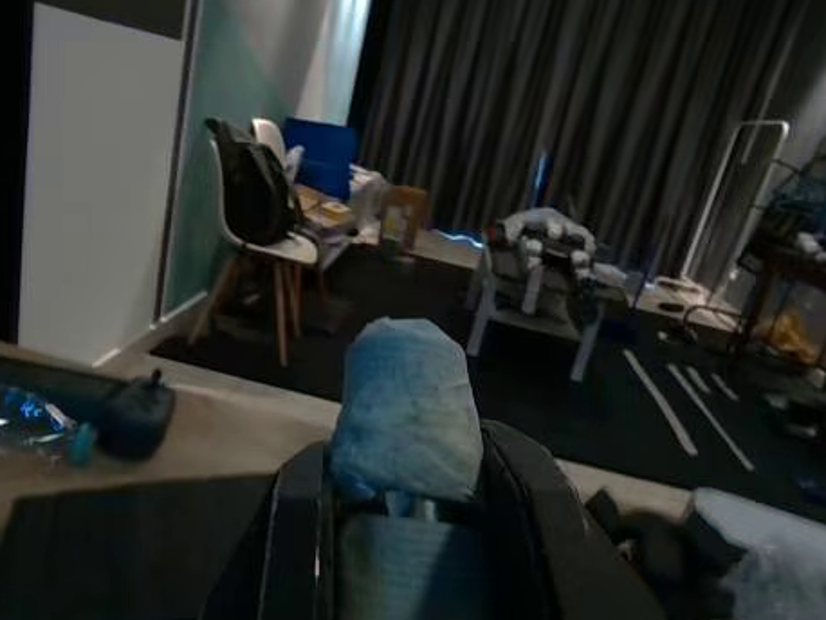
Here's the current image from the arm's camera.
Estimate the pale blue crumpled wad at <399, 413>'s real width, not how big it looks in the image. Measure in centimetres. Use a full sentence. A gripper closing on the pale blue crumpled wad at <399, 413> needs an opening of about 1.9 centimetres.
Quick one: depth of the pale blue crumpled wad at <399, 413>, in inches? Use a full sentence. The pale blue crumpled wad at <399, 413> lies at roughly 3.8 inches from the camera.
